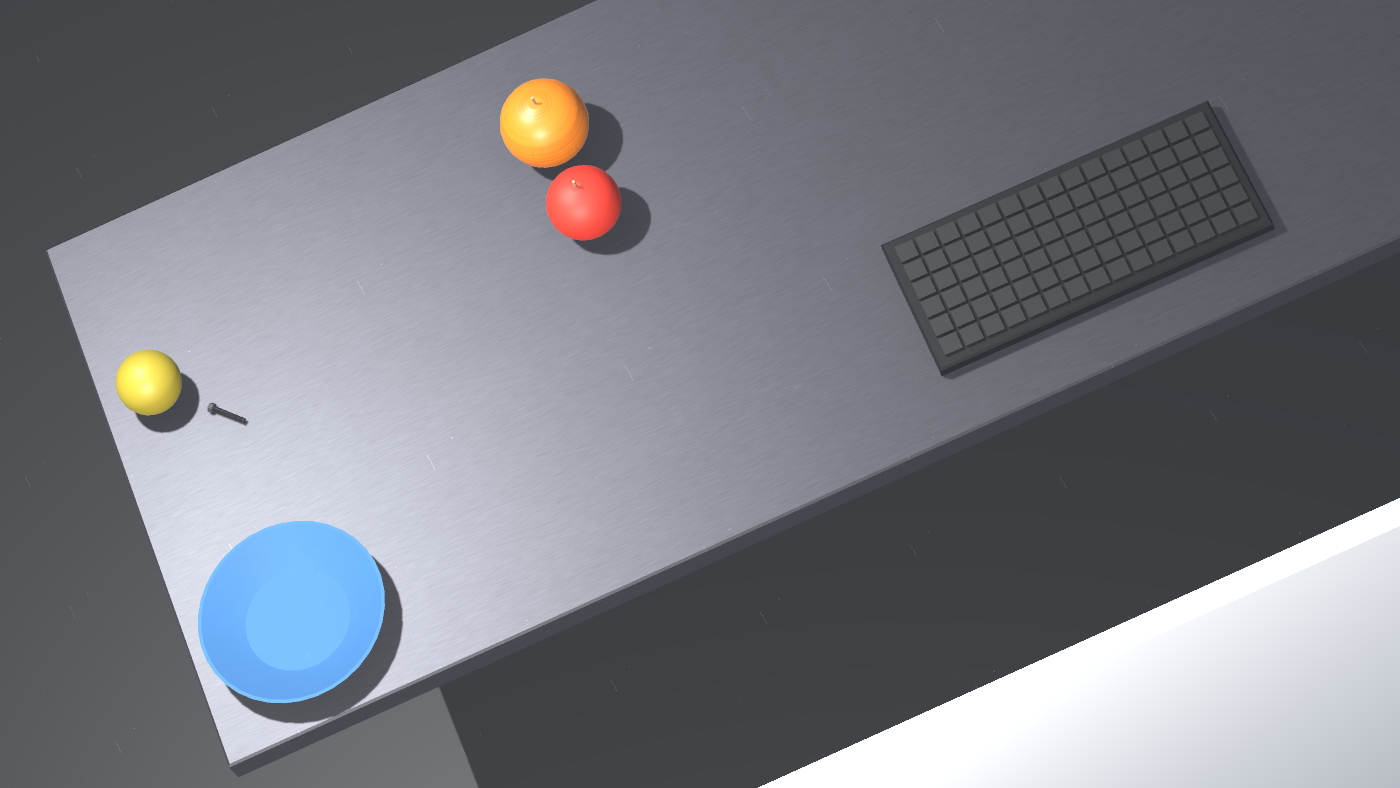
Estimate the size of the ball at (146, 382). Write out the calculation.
Real size: about 5.6 cm
Opposite edges: (115, 382), (181, 382)
Size in the image = 181 - 115 = 66 px
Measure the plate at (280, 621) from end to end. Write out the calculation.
Real size: about 16.0 cm
Opposite edges: (222, 680), (359, 543)
Size in the image = sqrt((359 - 222)^2 + (680 - 543)^2) = 194 px
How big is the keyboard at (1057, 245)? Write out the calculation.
Real size: about 30.0 cm
Opposite edges: (911, 310), (1241, 164)
Size in the image = sqrt((1241 - 911)^2 + (310 - 164)^2) = 361 px
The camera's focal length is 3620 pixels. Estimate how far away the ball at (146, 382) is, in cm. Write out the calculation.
Distance = focal length * real size / size in the image = 3620 * 5.6 / 66 = 307.2 cm
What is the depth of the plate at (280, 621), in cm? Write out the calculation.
Distance = focal length * real size / size in the image = 3620 * 16.0 / 194 = 298.6 cm
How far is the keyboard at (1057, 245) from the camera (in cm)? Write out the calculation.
Distance = focal length * real size / size in the image = 3620 * 30.0 / 361 = 300.8 cm
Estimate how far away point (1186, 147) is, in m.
3.028
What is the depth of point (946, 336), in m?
3.000
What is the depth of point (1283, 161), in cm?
302.4
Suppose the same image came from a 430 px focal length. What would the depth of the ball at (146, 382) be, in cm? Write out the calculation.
Distance = focal length * real size / size in the image = 430 * 5.6 / 66 = 36.5 cm
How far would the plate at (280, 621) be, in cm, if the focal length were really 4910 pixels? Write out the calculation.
Distance = focal length * real size / size in the image = 4910 * 16.0 / 194 = 404.9 cm
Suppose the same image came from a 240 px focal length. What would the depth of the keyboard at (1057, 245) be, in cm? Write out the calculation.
Distance = focal length * real size / size in the image = 240 * 30.0 / 361 = 19.9 cm
